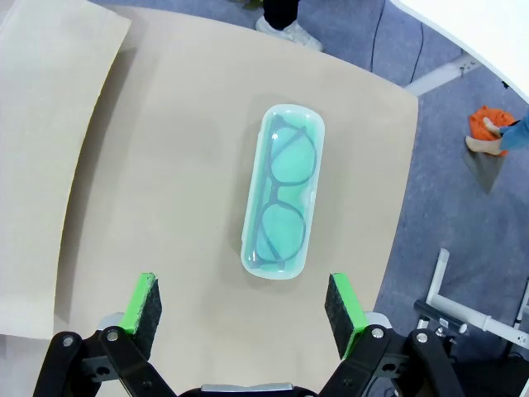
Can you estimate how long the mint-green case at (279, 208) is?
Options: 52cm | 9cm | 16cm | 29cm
16cm
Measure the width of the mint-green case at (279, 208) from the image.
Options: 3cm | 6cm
6cm
